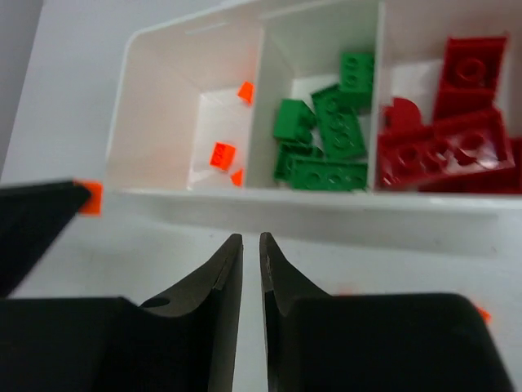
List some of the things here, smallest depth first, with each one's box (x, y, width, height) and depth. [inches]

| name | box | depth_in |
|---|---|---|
| red toy brick | [378, 108, 137, 81] | 6.7 |
| red toy brick | [433, 37, 74, 83] | 7.5 |
| red toy brick | [385, 97, 37, 36] | 8.3 |
| green toy brick | [340, 53, 34, 56] | 9.2 |
| green toy brick | [290, 157, 78, 34] | 9.5 |
| green toy brick | [273, 99, 43, 44] | 9.8 |
| green toy brick | [312, 84, 54, 75] | 9.9 |
| green toy brick | [274, 142, 49, 38] | 10.3 |
| white divided bin | [105, 0, 417, 212] | 13.7 |

